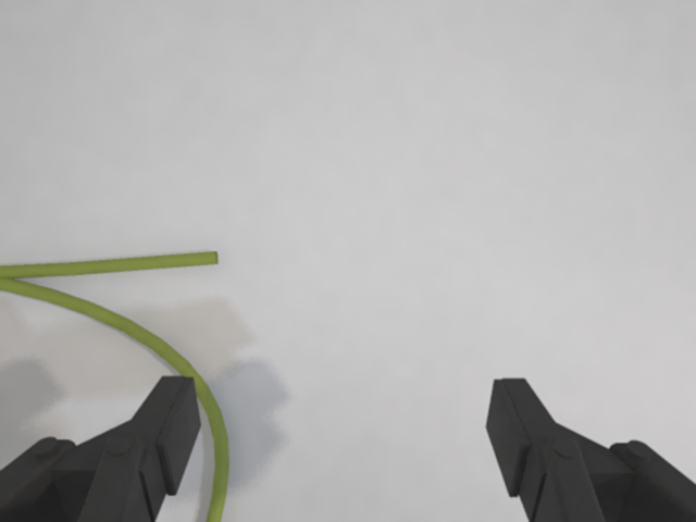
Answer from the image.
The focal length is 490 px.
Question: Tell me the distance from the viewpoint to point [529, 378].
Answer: About 19.5 cm.

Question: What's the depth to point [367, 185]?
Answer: 20.7 cm.

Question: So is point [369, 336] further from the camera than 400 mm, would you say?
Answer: Nope

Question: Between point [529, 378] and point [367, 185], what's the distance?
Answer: My estimate is 10.1 cm.

